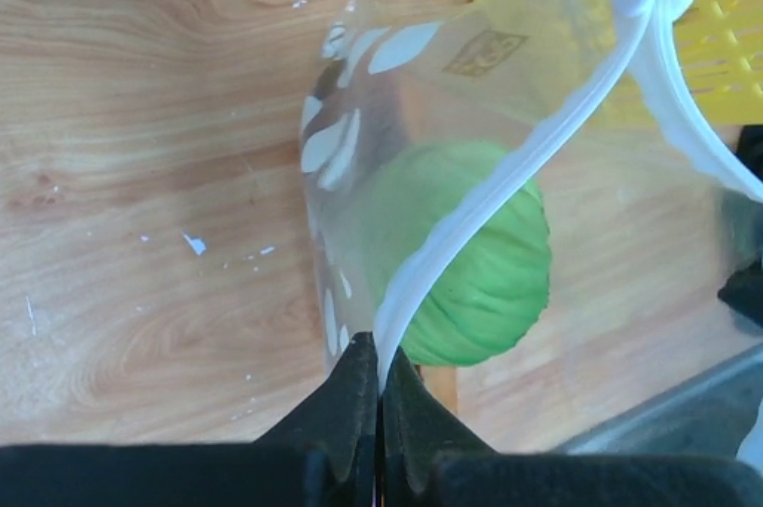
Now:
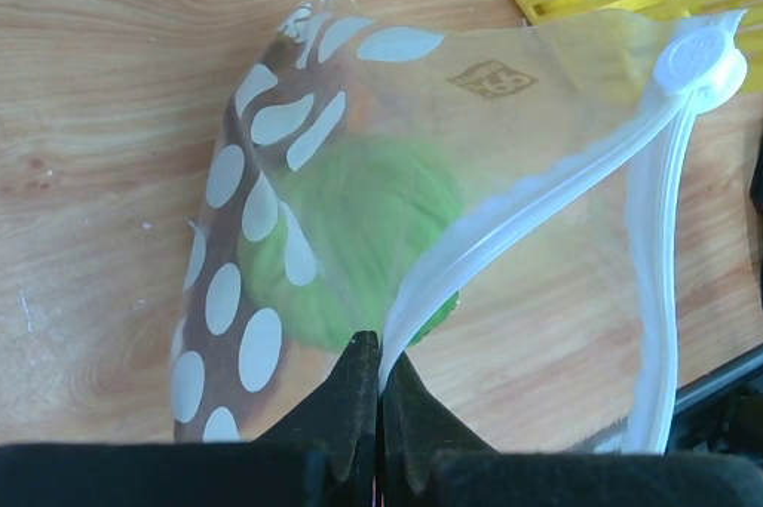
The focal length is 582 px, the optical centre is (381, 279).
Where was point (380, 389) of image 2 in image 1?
on the gripper
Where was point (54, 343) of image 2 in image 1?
[56, 346]
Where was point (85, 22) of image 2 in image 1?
[92, 51]
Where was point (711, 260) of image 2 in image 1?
[686, 273]
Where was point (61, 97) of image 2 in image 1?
[68, 118]
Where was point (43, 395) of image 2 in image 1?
[45, 394]
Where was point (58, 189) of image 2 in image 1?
[64, 203]
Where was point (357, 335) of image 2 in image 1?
on the gripper
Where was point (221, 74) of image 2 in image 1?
[217, 99]
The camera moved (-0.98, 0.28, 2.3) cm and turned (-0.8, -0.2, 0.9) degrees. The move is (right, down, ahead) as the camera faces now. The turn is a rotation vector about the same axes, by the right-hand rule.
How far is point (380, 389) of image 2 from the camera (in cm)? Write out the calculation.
Same point in image 1: it moves with the camera, so can't triangulate
Estimated depth ≈ 10.7 cm
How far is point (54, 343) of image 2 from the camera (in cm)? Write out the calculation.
Same point in image 1: (56, 346)
Lens distortion: small
Corrected for the turn = (56, 346) rotated by (0.8, 0.2, -0.9) degrees = (60, 343)
Parallax in x = 60 − 54 = 6 px, too small to triangulate
Estimated depth ≈ 29.0 cm
